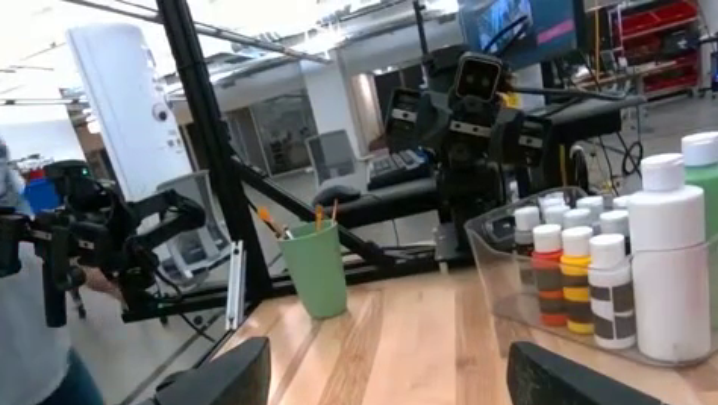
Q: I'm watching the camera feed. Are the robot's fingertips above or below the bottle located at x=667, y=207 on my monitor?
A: below
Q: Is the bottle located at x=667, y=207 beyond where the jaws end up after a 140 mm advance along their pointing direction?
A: yes
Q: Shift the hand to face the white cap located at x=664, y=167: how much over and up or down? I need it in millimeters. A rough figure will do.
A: 222 mm to the right and 4 mm up
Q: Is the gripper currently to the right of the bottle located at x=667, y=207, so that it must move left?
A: no
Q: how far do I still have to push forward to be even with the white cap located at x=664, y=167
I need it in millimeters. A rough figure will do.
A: 267 mm
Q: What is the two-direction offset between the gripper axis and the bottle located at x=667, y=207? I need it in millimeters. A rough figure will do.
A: 223 mm to the right and 23 mm down
